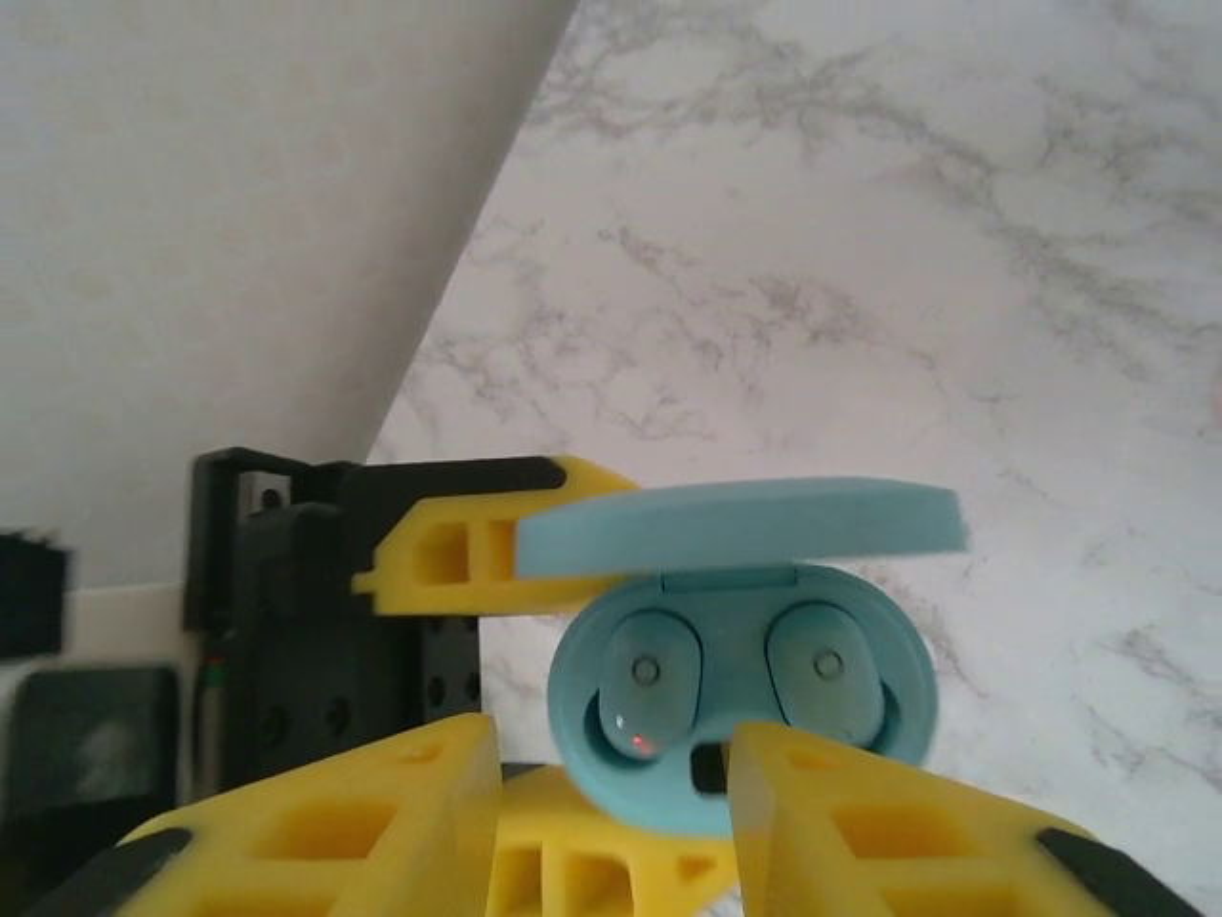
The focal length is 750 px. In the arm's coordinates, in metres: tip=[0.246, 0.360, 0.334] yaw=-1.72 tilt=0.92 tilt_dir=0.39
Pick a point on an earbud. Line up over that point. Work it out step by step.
Earbud: at (652, 663)
Where the gripper would land: (690, 735)
Gap right in the image ~ -0.006 m
Gap up in the image ~ 0.010 m
Image right, in the arm's axes = (cos(yaw), sin(yaw)) = (cos(-1.72), sin(-1.72)) = (-0.149, -0.989)
Image up, in the arm's axes = (-sin(yaw), cos(yaw)) = (0.989, -0.149)
Move = gap right * image right + gap up * image up = -0.006 * (-0.149, -0.989) + 0.010 * (0.989, -0.149) = (0.011, 0.004) m
New position = tip + move = (0.246, 0.360) + (0.011, 0.004) = (0.257, 0.364) m
Length of the move = sqrt(0.011**2 + 0.004**2) = 0.012 m
Lined up before the move (within 0.02 m)? 0.012 < 0.02, so yes
